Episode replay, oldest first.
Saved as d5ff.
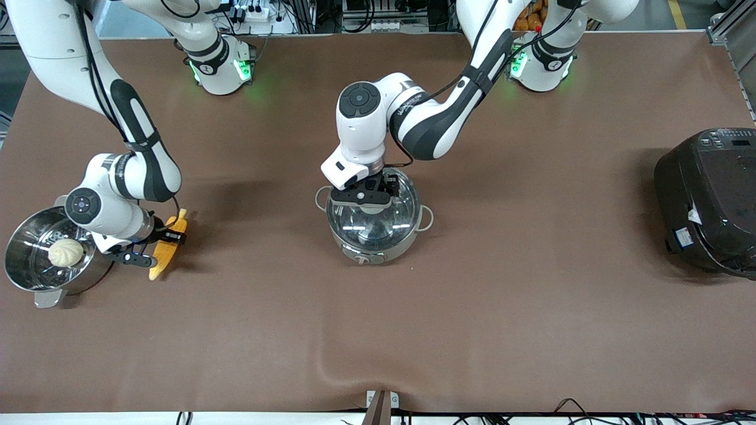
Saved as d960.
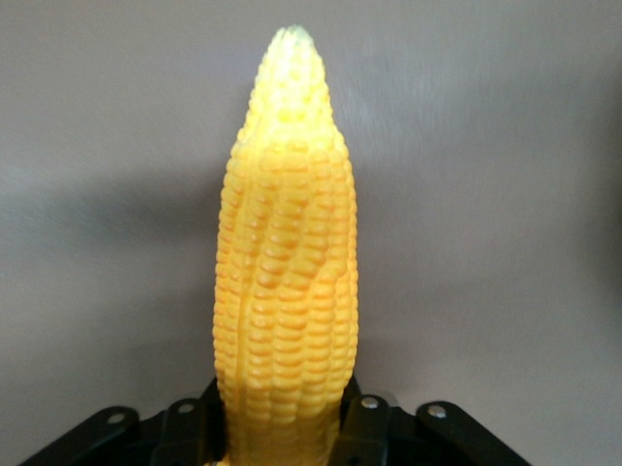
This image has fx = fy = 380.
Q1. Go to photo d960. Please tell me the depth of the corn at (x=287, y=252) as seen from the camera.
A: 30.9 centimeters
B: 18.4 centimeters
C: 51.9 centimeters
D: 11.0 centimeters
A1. D

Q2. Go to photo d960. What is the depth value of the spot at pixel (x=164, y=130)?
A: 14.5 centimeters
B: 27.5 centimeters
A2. A

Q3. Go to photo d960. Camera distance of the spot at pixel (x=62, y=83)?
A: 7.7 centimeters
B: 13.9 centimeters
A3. B

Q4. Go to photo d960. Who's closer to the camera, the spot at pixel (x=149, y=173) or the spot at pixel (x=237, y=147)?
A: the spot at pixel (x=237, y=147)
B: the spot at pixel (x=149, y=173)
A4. A

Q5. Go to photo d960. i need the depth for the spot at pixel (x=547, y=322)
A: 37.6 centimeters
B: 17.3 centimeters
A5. B

